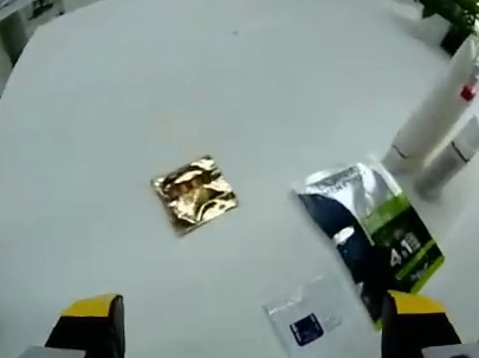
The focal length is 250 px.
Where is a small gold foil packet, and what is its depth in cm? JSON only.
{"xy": [194, 194], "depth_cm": 22.3}
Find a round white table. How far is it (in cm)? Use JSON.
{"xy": [198, 53], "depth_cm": 34.7}
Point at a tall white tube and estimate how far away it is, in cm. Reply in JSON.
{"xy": [434, 106], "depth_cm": 17.2}
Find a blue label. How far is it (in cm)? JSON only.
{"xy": [306, 316], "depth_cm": 17.8}
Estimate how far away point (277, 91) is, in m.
0.310
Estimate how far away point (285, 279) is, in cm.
19.2
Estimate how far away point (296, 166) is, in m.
0.250
